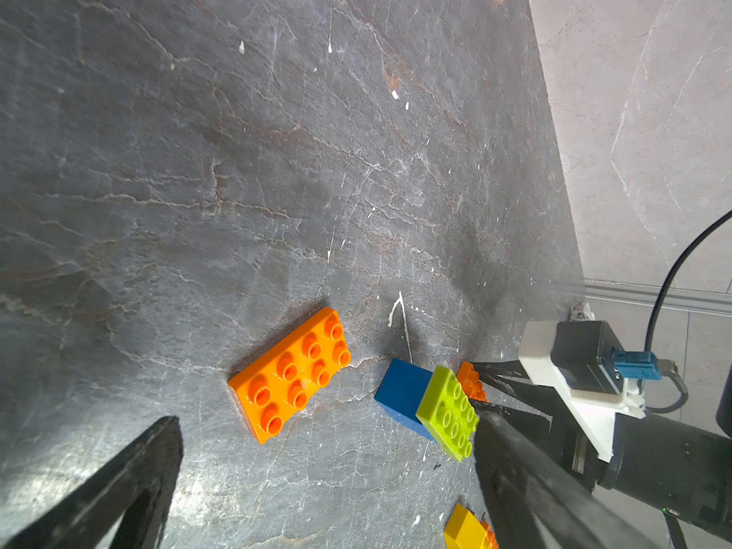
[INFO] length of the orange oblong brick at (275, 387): 6.4 centimeters
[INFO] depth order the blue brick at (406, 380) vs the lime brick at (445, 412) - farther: The blue brick
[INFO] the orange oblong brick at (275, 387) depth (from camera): 14.4 centimeters
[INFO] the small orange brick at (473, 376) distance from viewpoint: 29.7 centimeters
